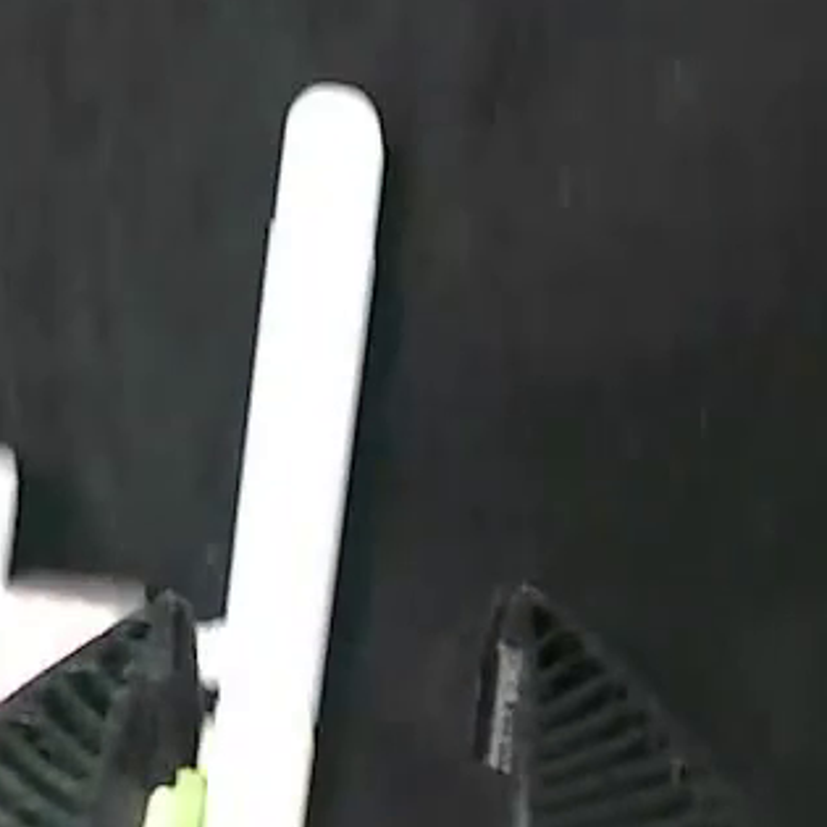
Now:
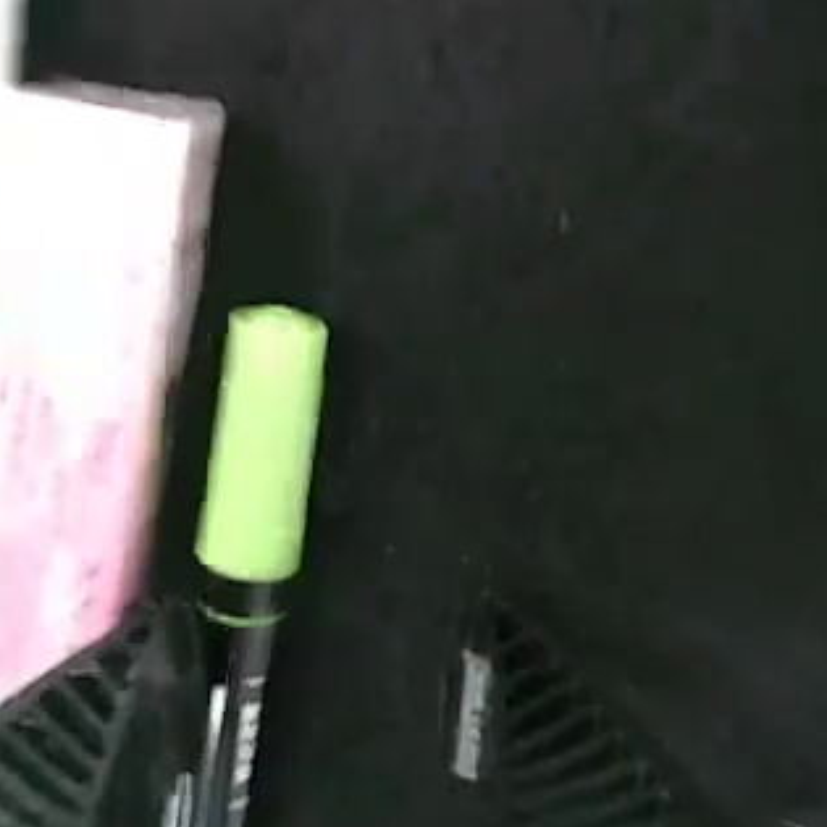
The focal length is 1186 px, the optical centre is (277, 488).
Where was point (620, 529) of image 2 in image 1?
out of view
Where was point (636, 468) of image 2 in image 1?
out of view
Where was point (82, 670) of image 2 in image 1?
on the gripper
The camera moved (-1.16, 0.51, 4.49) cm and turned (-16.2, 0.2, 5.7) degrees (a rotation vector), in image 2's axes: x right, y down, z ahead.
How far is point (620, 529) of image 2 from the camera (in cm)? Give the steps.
Same point in image 1: out of view, so can't triangulate
Depth by eye ≈ 12.3 cm
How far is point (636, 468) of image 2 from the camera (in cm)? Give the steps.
Same point in image 1: out of view, so can't triangulate
Depth by eye ≈ 12.1 cm
